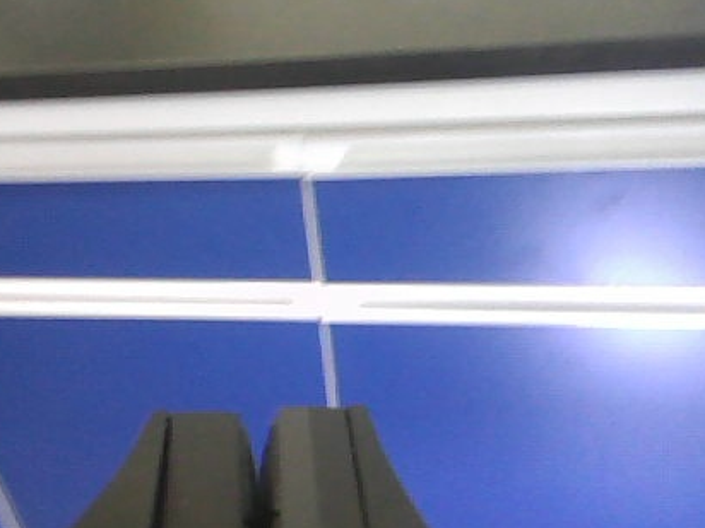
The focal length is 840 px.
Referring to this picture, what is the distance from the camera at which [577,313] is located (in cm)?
67.5

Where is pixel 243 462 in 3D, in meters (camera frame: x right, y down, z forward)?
(-0.014, 0.025, 0.105)

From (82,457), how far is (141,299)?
24.8cm

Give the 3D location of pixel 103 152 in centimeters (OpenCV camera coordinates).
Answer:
(-18.6, -8.3, 61.5)

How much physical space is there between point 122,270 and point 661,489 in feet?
1.698

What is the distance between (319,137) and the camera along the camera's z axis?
59.6 centimetres

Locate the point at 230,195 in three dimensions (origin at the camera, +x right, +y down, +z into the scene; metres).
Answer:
(-0.092, -0.052, 0.633)

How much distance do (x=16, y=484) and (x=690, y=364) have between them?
685 mm

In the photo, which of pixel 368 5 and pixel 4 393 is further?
pixel 4 393

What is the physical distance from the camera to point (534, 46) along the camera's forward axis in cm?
51.9

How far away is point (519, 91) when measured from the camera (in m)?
0.549

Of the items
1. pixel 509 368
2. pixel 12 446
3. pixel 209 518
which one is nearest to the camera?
pixel 209 518

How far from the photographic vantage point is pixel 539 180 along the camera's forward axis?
60.4 centimetres

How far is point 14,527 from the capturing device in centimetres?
94.8

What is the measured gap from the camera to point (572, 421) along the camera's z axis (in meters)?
0.754

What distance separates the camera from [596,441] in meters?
0.767

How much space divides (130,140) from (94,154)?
3.3 centimetres

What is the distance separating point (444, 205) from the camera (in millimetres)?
624

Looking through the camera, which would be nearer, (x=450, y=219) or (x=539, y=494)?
(x=450, y=219)

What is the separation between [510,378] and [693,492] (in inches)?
8.36

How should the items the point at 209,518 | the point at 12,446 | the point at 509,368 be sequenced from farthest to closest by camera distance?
the point at 12,446 > the point at 509,368 > the point at 209,518

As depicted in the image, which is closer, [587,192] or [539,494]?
[587,192]

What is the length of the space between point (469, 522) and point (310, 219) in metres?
0.393
